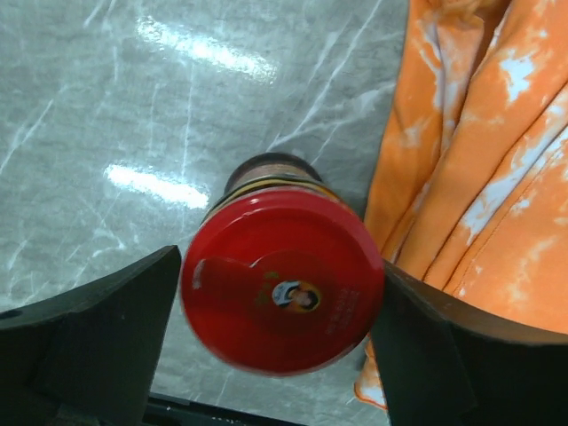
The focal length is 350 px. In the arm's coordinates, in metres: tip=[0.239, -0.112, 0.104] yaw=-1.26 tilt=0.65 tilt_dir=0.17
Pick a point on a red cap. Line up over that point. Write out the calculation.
Red cap: at (282, 297)
Spot straight below the gripper: (269, 256)
Gap right in the image ≈ 0.002 m
Gap up in the image ≈ 0.003 m
Image right, in the arm's axes = (cos(yaw), sin(yaw)) = (cos(-1.26), sin(-1.26)) = (0.306, -0.952)
Image up, in the arm's axes = (-sin(yaw), cos(yaw)) = (0.952, 0.306)
Move = gap right · image right + gap up · image up = 0.002 · (0.306, -0.952) + 0.003 · (0.952, 0.306) = (0.003, -0.001) m
New position = tip + move = (0.239, -0.112) + (0.003, -0.001) = (0.242, -0.113) m
Distance to move = √(0.003² + (-0.001)²) = 0.003 m
Lined up already (within 0.02 m)? 0.003 < 0.02, so yes
